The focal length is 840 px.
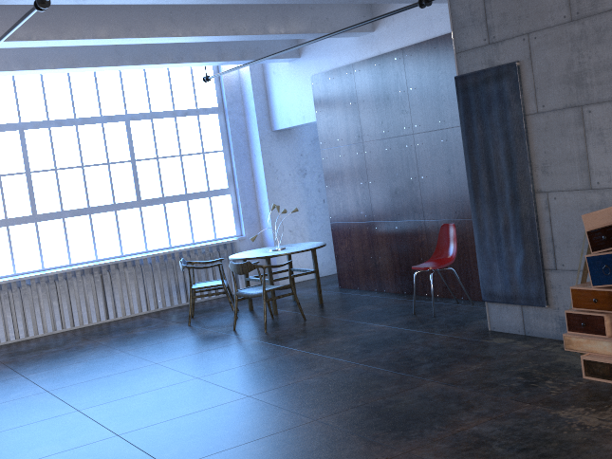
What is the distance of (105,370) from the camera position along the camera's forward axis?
907 cm

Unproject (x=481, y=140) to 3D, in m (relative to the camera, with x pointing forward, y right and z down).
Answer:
(7.80, 1.65, -0.84)

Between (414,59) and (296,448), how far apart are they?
19.4ft

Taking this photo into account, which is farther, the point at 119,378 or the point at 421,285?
the point at 421,285

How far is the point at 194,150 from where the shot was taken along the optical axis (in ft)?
44.4

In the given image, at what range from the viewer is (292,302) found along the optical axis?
1174cm

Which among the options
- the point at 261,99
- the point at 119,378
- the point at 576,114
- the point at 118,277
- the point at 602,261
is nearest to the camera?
the point at 602,261

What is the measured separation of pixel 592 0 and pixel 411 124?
4.08 m

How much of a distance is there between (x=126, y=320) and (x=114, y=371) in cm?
353

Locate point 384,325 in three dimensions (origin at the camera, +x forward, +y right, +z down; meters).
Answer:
(9.19, 0.87, 1.05)

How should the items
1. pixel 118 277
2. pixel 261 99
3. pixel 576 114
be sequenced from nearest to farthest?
pixel 576 114 → pixel 118 277 → pixel 261 99

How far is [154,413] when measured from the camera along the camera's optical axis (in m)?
7.01

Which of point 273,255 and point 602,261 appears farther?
point 273,255

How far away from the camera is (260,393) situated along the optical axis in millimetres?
7149

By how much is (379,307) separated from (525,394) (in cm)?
445

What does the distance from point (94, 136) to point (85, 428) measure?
6722 millimetres

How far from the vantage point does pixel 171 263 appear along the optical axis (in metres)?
13.0

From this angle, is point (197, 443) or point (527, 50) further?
point (527, 50)

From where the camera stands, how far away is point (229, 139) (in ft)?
45.3

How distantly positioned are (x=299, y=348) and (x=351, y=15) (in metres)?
4.46

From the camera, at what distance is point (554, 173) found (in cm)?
711

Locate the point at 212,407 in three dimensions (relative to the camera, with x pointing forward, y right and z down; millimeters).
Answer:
(6938, -752, 1439)

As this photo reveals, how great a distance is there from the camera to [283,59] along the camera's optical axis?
12.4m
